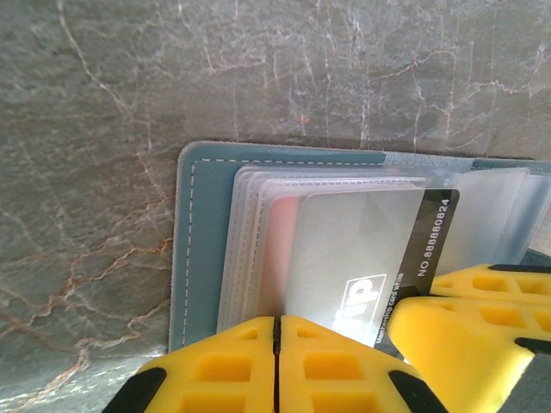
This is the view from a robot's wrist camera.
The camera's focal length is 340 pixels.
the card holder at (202,242) → the sleeve at (435,233) length: 7.2 centimetres
the spot at (127,151) → the spot at (511,242) length: 16.3 centimetres
the spot at (176,181) → the spot at (23,72) length: 3.3 centimetres
the spot at (442,144) → the spot at (396,128) length: 2.3 centimetres
camera-nearest of the sleeve at (435,233) and the spot at (511,242): The sleeve at (435,233)
the spot at (23,72) compared to the spot at (396,128), nearer: The spot at (23,72)
depth at the card holder at (202,242): 8.4 centimetres
viewer distance to the spot at (127,151): 6.8 centimetres
